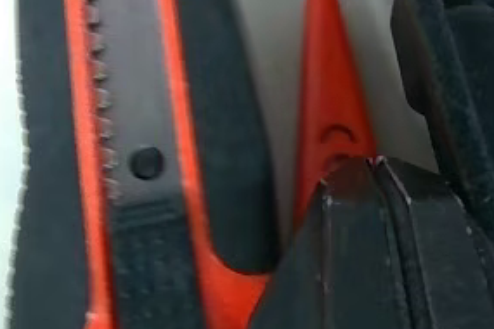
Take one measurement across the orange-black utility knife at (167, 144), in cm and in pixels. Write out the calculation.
Actual span: about 3.3 cm
Endpoints: (27, 142), (266, 146)
Span in the image = sqrt((266 - 27)^2 + (146 - 142)^2) = 239 px
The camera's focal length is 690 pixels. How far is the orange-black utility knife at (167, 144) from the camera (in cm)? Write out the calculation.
Distance from the camera = focal length * actual span / span in the image = 690 * 3.3 / 239 = 9.5 cm
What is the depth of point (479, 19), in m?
0.108
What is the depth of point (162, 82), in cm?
10.0
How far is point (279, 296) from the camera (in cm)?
6.6
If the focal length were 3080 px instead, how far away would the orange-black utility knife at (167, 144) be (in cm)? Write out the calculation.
Distance from the camera = focal length * actual span / span in the image = 3080 * 3.3 / 239 = 42.5 cm
